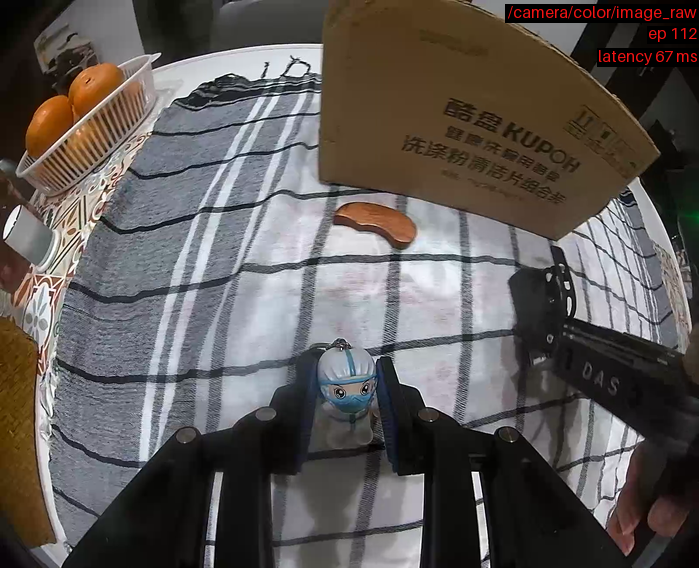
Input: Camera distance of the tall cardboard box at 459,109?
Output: 10.8 cm
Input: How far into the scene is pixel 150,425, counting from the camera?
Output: 12.0 cm
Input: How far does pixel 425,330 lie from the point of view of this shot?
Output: 15.8 cm
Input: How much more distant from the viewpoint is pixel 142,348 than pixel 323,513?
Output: 2.0 cm
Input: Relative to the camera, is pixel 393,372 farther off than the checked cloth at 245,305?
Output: no
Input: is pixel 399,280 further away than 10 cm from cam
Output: yes
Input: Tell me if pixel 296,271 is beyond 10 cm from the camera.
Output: yes
